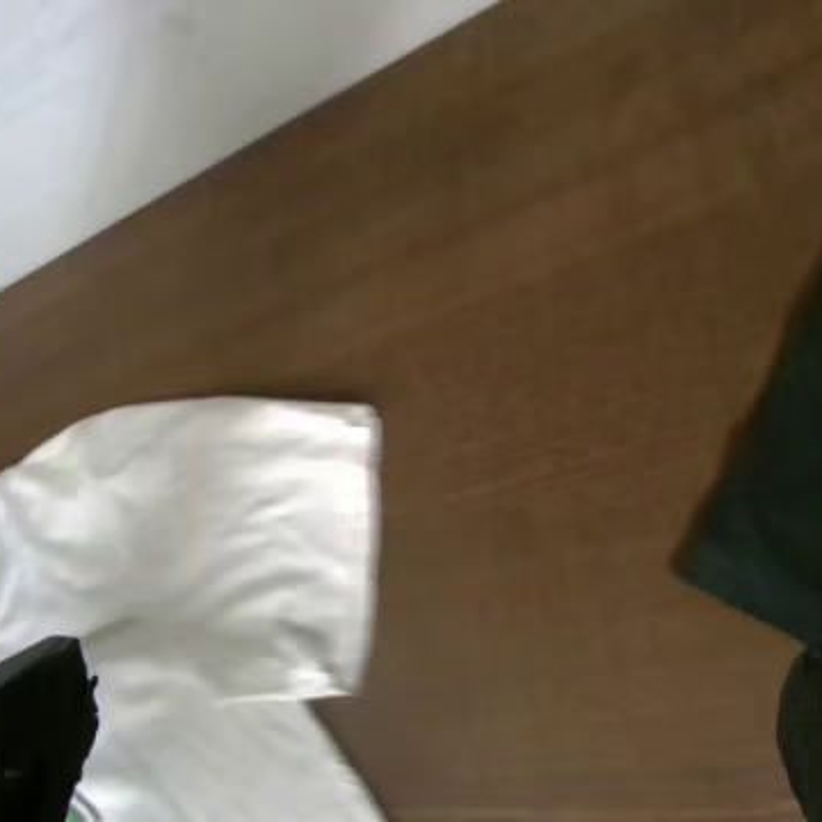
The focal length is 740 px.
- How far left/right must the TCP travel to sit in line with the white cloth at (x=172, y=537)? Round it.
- It comes to 7 inches left.
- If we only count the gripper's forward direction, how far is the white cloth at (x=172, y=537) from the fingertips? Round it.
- Approx. 12 inches.
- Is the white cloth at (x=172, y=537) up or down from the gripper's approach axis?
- The gripper should go down.
